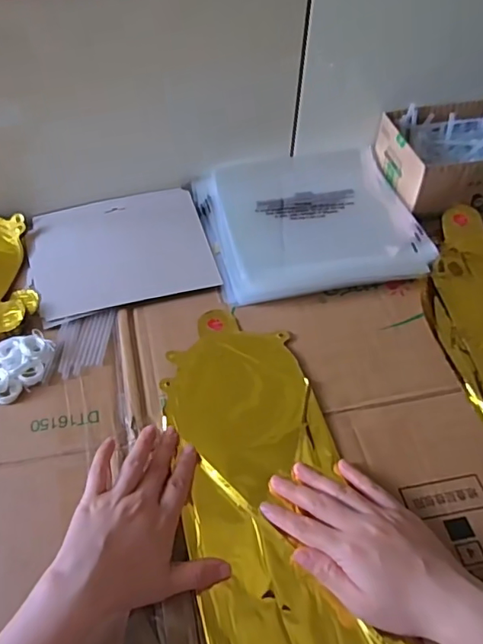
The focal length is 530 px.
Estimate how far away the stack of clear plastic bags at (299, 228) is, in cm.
61.5
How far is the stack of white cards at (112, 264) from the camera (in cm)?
60.6
